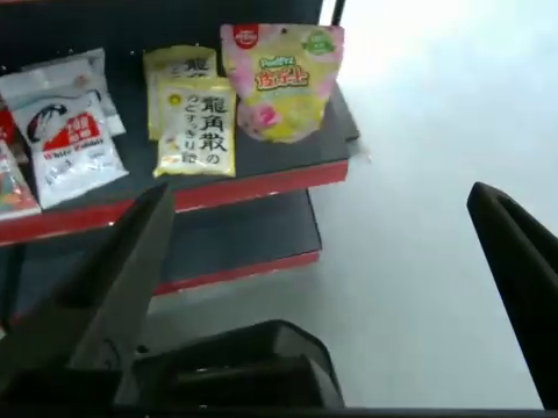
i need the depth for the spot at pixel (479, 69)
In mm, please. 1504 mm
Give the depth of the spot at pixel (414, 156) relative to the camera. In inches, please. 53.0 in
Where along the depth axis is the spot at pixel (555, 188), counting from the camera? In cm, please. 137.7 cm
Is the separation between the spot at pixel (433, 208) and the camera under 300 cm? Yes
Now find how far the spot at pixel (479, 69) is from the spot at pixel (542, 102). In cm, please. 28.9 cm
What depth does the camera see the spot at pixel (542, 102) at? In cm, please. 149.9 cm
